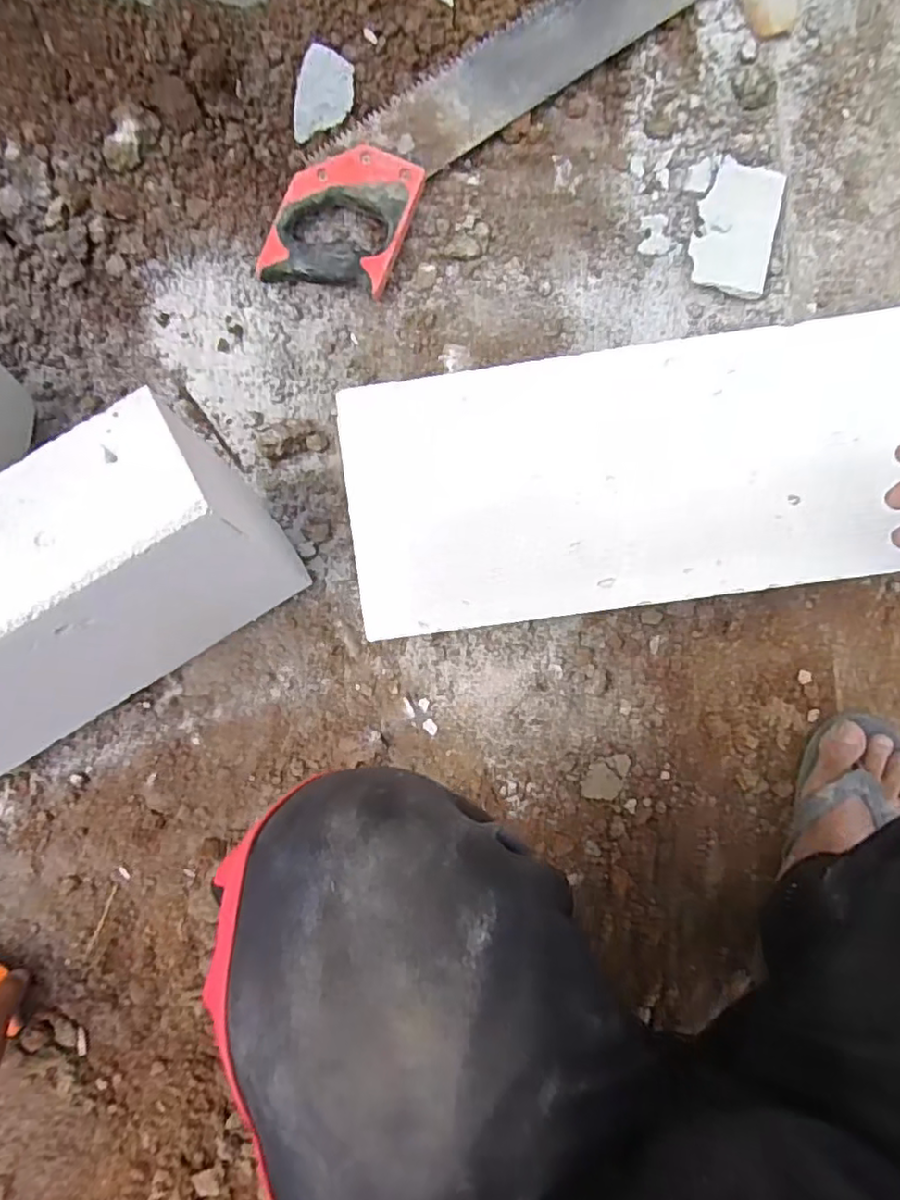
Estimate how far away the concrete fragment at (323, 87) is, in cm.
56.7
